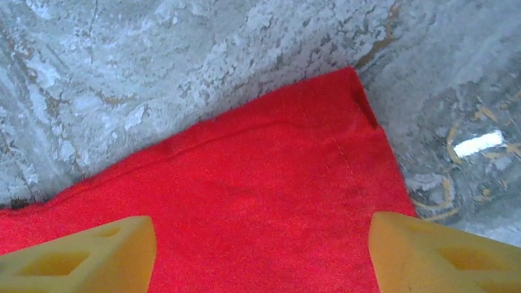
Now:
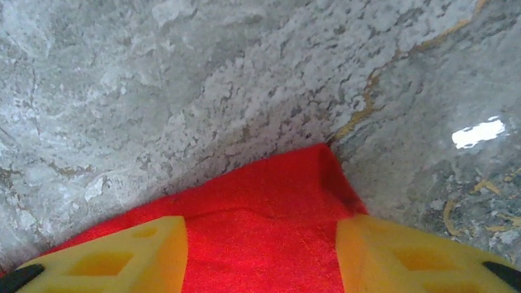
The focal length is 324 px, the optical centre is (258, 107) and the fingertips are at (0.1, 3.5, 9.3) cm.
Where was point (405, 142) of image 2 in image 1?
[418, 70]
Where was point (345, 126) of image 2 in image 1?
[367, 55]
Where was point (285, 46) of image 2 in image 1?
out of view
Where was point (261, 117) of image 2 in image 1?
[294, 46]
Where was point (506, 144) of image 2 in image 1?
[503, 73]
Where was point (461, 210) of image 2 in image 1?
[462, 137]
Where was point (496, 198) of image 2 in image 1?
[493, 125]
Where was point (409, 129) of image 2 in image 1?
[421, 57]
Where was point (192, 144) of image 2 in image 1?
[230, 72]
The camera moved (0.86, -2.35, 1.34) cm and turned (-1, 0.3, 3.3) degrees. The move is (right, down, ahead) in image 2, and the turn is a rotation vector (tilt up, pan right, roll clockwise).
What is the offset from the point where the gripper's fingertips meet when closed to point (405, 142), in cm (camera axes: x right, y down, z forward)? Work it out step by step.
Match in image 1: (418, 70)
Lens distortion: small
Without the rotation = (418, 70) rotated by (1, -0.3, -3.3) degrees = (414, 55)
Disparity in y = 55 - 142 = -87 px
Pixels from centre = 55 - 107 = -52 px
Depth = (focal length × move down - pixels from centre × move ahead) / disparity = (324 × (-2.35) - (-52) × 1.34) / (-87) = (-761.4 - (-69.68)) / (-87) = -691.72 / (-87) = 8.0 cm
Right of the camera = (x - centre x) × depth / focal length = (405 - 258) × 8.0 / 324 = 3.6 cm
Down from the camera = (y - centre y) × depth / focal length = (142 - 107) × 8.0 / 324 = 0.9 cm
From the fingertips = (right, down, depth) - fingertips = (3.6, 0.9, 8.0) - (0.1, 3.5, 9.3) = (3.5, -2.6, -1.3) cm
If I closed now, would that point be between the fingertips? no
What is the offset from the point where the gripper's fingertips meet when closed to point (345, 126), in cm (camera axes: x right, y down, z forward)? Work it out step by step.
Match in image 1: (367, 55)
Lens distortion: small
Without the rotation = (367, 55) rotated by (1, -0.3, -3.3) degrees = (362, 43)
Disparity in y = 43 - 126 = -83 px
Pixels from centre = 43 - 107 = -64 px
Depth = (focal length × move down - pixels from centre × move ahead) / disparity = (324 × (-2.35) - (-64) × 1.34) / (-83) = (-761.4 - (-85.76)) / (-83) = -675.64 / (-83) = 8.1 cm
Right of the camera = (x - centre x) × depth / focal length = (345 - 258) × 8.1 / 324 = 2.2 cm
Down from the camera = (y - centre y) × depth / focal length = (126 - 107) × 8.1 / 324 = 0.5 cm
From the fingertips = (right, down, depth) - fingertips = (2.2, 0.5, 8.1) - (0.1, 3.5, 9.3) = (2.1, -3.0, -1.2) cm
If I closed now, would that point be between the fingertips? no
